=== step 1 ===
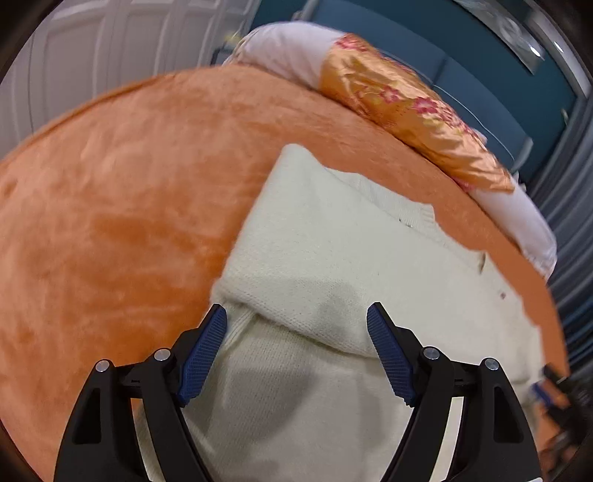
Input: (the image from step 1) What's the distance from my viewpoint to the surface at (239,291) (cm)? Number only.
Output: 11.8
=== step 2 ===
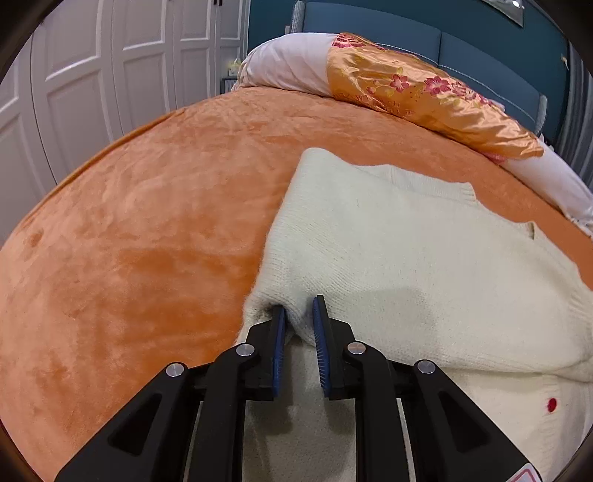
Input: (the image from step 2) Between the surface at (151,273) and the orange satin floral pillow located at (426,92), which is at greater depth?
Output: orange satin floral pillow located at (426,92)
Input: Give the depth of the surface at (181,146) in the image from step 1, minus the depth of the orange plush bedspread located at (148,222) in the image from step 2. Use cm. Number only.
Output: 3.9
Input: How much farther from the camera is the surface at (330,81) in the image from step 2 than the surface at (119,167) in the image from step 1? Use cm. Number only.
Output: 39.0
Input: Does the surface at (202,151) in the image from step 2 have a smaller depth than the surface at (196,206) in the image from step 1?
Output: no
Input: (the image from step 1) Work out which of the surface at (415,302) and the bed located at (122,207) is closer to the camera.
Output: bed located at (122,207)
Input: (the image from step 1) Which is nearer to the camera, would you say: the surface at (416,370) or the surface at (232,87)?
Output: surface at (416,370)
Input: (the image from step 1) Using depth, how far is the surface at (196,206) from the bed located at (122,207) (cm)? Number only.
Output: 5.9
